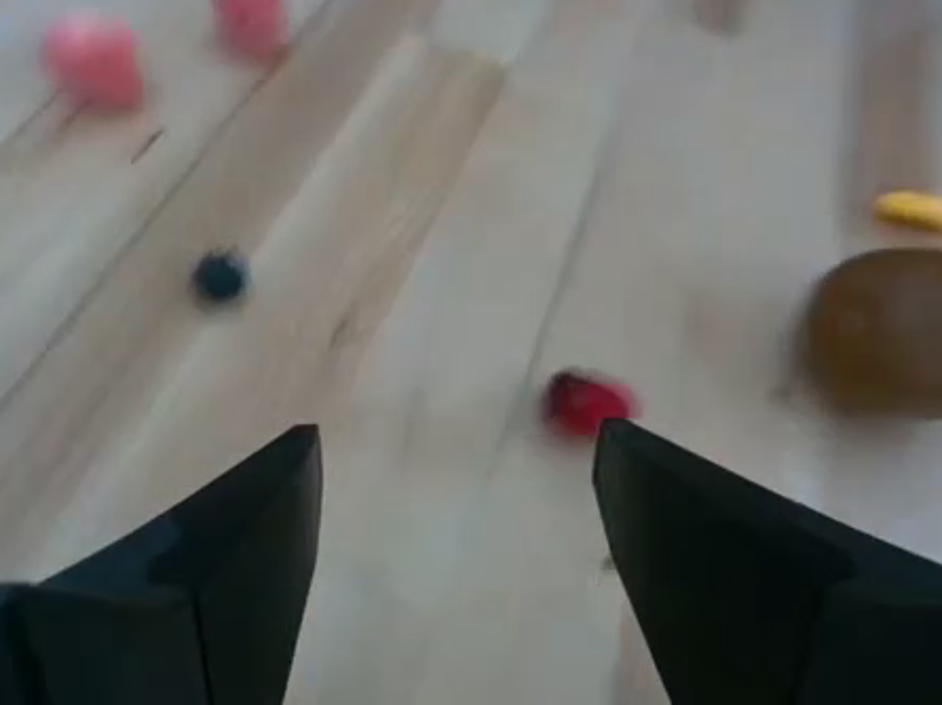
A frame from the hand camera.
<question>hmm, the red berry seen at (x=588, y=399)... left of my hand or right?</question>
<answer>That's right.</answer>
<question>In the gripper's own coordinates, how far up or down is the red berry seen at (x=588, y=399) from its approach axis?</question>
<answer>The TCP, moving up or down in the end effector's frame to center on the red berry seen at (x=588, y=399), needs to go 0.9 inches down.</answer>
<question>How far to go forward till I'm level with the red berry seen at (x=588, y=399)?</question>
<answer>The red berry seen at (x=588, y=399) is 2.7 inches ahead.</answer>
